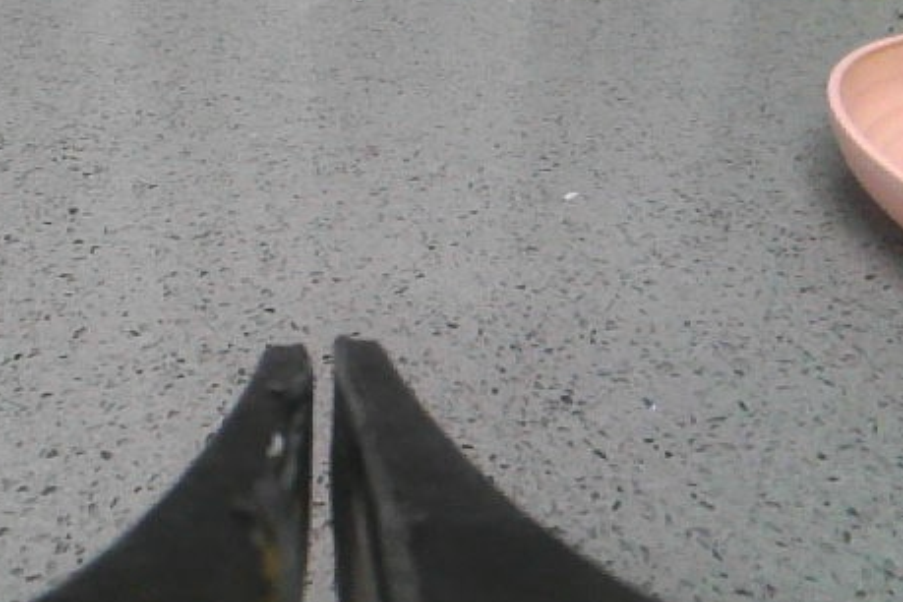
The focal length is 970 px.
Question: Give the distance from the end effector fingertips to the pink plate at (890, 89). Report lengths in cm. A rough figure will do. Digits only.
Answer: 30

